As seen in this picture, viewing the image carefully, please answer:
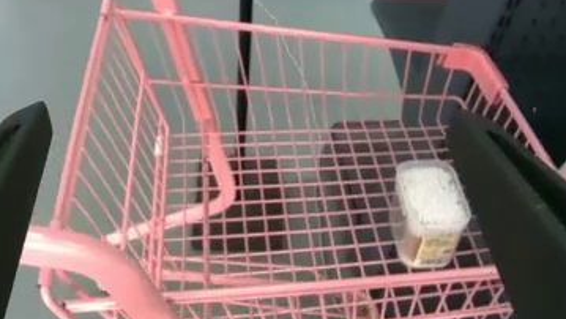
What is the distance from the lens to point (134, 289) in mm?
316

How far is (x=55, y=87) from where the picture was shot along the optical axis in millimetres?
1540

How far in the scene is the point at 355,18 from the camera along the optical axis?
189.9 centimetres

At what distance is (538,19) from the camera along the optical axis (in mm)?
672

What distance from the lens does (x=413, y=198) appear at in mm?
539

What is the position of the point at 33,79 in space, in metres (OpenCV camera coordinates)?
(-0.786, -0.252, 1.553)

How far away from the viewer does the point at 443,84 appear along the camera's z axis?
0.76 meters

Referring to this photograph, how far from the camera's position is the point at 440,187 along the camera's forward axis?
0.55 meters

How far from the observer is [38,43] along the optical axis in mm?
1653

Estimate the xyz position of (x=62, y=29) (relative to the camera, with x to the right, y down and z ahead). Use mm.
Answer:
(-765, -452, 1714)

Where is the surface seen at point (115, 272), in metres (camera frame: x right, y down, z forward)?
(-0.098, 0.067, 0.298)

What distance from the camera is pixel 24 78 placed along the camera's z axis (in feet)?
5.08
